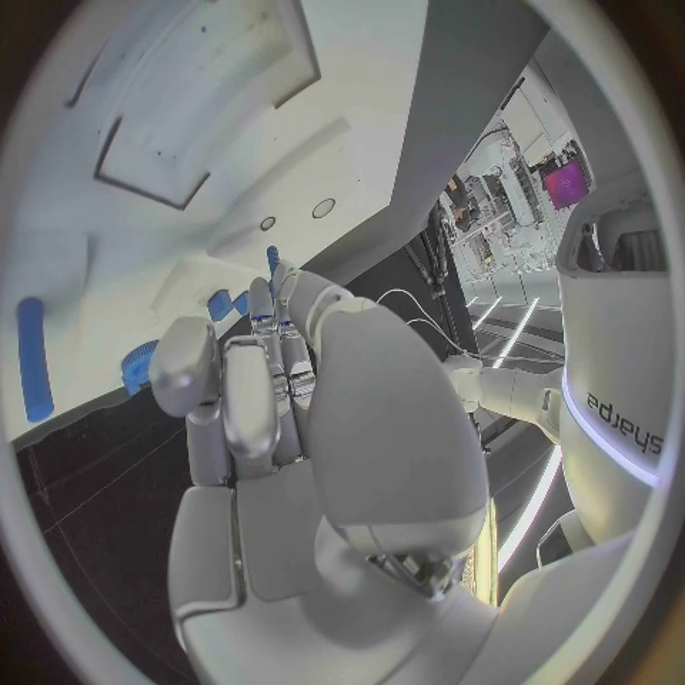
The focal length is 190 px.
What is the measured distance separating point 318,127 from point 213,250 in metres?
0.091

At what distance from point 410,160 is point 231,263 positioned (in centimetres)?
18.4

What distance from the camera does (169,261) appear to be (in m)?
0.089

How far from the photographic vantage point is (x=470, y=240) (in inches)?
110.43

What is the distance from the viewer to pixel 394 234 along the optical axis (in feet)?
1.313

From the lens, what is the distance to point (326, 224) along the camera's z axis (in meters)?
0.183

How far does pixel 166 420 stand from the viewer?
558 millimetres

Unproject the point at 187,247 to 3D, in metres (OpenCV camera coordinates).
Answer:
(-0.090, -0.046, 0.092)

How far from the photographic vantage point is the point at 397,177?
0.562 ft

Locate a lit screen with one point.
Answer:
(565, 184)

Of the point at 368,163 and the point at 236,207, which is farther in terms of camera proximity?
the point at 368,163

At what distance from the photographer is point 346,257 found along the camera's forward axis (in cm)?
35.5

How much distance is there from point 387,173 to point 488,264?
156.70 inches

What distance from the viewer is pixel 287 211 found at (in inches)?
4.98

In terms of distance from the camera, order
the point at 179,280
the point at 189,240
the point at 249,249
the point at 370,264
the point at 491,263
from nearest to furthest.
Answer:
1. the point at 189,240
2. the point at 179,280
3. the point at 249,249
4. the point at 370,264
5. the point at 491,263

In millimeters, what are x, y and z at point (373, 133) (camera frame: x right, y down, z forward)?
(25, -111, 98)

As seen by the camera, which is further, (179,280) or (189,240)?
(179,280)
